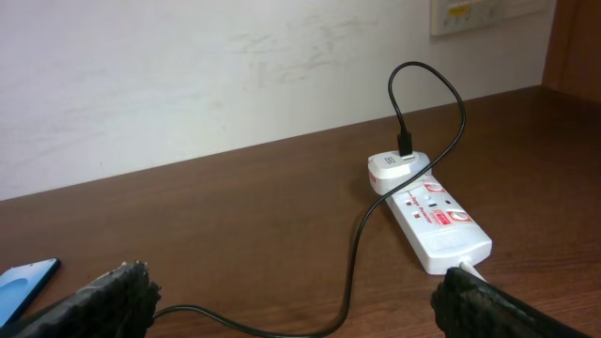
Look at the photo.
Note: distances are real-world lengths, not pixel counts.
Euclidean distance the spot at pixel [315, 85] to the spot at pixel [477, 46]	323 millimeters
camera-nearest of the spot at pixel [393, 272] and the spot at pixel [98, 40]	The spot at pixel [393, 272]
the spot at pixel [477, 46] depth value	583 millimeters
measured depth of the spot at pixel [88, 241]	442 millimeters
